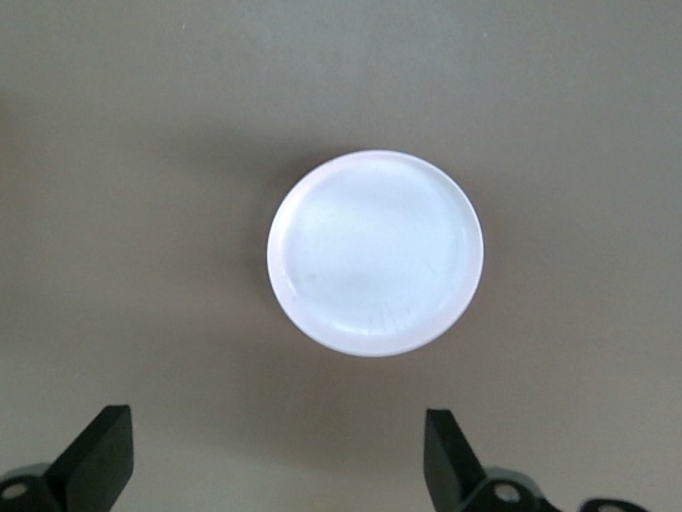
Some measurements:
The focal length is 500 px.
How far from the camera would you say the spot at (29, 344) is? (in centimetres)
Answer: 47.9 centimetres
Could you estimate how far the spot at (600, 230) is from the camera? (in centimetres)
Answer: 44.3 centimetres
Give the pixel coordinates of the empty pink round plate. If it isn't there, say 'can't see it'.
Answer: (374, 253)
